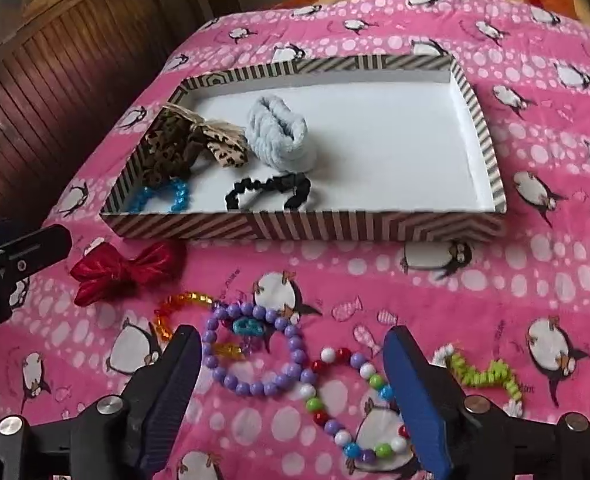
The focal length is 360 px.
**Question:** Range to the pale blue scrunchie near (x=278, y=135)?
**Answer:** Approx. 28.6 cm

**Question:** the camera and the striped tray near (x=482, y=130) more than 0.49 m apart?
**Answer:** No

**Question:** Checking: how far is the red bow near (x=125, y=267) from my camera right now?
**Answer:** Approx. 27.1 cm

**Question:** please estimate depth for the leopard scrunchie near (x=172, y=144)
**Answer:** Approx. 34.5 cm

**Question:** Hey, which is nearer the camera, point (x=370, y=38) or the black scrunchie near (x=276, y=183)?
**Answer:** The black scrunchie near (x=276, y=183)

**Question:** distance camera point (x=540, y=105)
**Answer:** Approx. 31.4 cm

